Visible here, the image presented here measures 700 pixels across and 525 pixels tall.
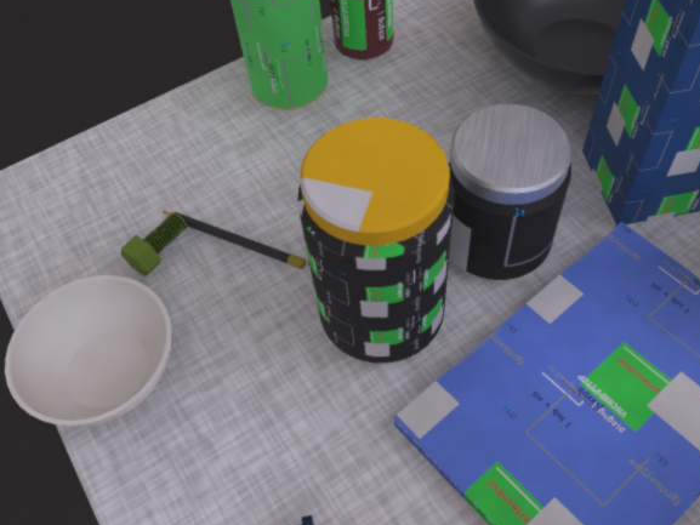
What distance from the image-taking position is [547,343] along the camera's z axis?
47.5cm

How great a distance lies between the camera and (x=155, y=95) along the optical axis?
1.732 m

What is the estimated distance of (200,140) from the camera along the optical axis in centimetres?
60.7

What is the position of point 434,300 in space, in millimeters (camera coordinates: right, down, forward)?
(51, 22, 443)

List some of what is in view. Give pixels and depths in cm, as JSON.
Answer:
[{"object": "bowl", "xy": [89, 351], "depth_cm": 50.1}, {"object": "can", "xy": [279, 32], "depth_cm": 54.8}, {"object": "jar", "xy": [377, 235], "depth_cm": 36.7}, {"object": "bolt", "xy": [152, 245], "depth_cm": 52.9}]

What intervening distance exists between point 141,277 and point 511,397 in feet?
0.890

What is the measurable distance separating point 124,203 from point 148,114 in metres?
0.094

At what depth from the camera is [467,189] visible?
17.91 inches

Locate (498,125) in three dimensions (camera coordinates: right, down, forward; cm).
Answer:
(9.2, -8.5, 46.2)

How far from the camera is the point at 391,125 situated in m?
0.401

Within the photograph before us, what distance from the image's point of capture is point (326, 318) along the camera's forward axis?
466mm

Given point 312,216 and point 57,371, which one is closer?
point 312,216

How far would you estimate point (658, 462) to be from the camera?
429mm

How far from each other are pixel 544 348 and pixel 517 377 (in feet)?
0.090

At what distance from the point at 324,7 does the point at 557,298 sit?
1.541 meters

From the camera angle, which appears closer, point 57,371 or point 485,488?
point 485,488

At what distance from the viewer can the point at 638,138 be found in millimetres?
474

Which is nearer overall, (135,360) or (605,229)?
(135,360)
